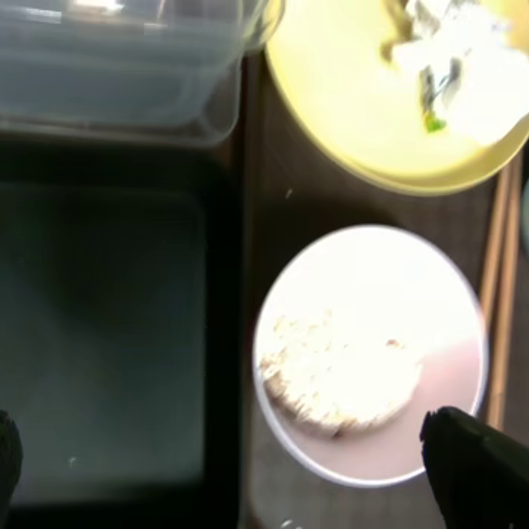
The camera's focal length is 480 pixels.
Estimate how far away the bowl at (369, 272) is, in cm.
24.6
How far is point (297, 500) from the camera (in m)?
0.26
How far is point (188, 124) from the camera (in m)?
0.26
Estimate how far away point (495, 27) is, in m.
0.26
